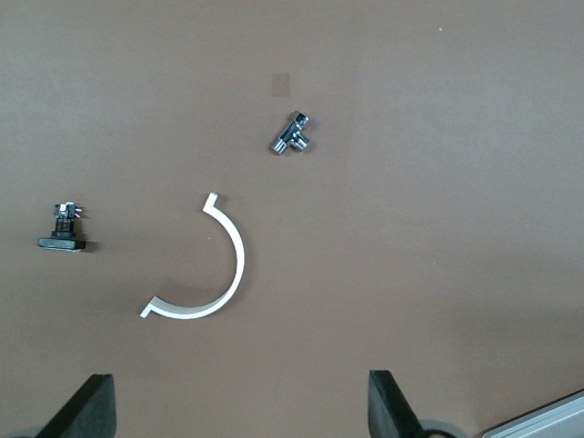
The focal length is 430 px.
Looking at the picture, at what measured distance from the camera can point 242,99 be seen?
563 mm

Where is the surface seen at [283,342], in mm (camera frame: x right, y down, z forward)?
(-12, 174, 603)

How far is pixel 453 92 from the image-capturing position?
568 millimetres

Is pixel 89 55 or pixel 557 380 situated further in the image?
pixel 557 380

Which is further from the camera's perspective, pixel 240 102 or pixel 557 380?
pixel 557 380

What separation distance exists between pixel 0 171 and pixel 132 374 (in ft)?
1.102

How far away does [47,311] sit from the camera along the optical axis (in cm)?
59.0

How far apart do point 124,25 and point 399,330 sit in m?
0.551

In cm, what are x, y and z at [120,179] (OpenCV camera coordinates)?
(-23.2, -5.3, 57.1)

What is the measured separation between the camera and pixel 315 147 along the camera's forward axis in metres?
0.572

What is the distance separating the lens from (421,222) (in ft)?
1.927

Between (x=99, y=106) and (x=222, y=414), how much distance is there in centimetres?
46.2

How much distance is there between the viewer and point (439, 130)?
574 mm

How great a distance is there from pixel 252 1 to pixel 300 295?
1.284 ft

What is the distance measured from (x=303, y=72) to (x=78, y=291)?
430 mm

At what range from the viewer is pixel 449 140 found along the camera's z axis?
575 mm

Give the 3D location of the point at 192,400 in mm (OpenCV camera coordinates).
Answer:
(-143, 261, 611)

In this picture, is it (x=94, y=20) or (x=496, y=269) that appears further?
(x=496, y=269)

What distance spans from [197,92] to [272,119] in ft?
0.345

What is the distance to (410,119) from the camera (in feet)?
1.873

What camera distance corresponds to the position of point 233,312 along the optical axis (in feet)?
1.957
